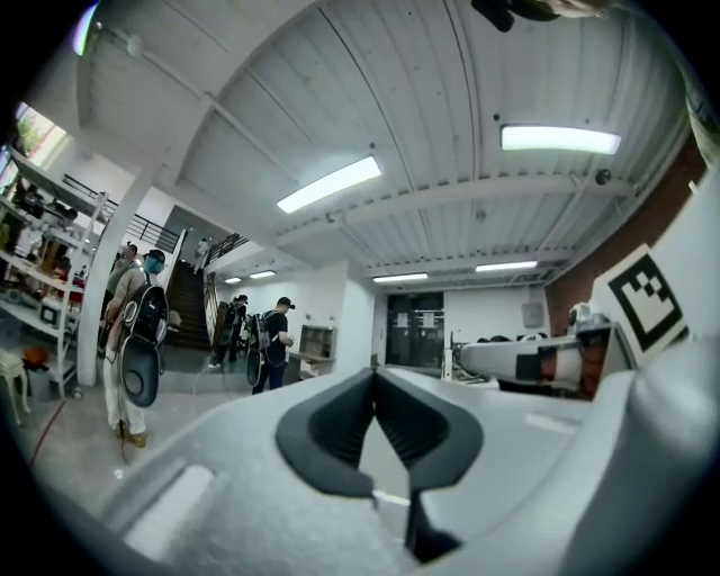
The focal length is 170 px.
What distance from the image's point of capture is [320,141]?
4.409ft

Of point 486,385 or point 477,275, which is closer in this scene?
point 486,385

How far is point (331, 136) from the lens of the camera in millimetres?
1301

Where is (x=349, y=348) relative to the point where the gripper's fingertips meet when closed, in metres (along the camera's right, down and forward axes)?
(-0.461, 1.283, 3.463)

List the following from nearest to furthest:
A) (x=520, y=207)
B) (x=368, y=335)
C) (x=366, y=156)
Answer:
(x=366, y=156)
(x=520, y=207)
(x=368, y=335)

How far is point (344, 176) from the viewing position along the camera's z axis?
1.317m

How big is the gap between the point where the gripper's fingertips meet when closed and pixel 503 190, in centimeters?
228.0

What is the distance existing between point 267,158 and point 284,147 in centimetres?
27.1

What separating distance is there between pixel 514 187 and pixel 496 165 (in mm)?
310

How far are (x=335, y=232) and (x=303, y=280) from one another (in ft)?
6.053

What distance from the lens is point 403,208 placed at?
1.965m

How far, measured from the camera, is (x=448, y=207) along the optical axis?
2130mm

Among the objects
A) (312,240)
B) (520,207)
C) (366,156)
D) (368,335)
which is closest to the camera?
(366,156)

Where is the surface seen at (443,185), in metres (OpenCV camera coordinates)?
(0.878, -1.220, 1.766)

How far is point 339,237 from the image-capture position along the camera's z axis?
3049mm

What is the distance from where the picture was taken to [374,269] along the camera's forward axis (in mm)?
4315

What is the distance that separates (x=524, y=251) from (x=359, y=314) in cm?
400.8

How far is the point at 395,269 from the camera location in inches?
160.71

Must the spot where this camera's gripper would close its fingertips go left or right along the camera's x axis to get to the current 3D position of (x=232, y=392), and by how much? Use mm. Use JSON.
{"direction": "left", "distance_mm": 2219}

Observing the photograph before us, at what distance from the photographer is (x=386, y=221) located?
255.6 centimetres

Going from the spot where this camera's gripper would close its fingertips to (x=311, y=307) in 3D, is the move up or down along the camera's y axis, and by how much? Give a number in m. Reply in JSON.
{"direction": "down", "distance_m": 0.422}

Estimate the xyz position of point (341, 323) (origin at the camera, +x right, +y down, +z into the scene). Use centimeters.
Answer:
(-58.1, 74.1, 338.4)

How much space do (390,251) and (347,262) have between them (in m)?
1.006

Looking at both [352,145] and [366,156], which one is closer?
[366,156]

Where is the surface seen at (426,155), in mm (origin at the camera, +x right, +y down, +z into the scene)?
(577, -1340, 1437)

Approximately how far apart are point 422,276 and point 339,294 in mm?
1784
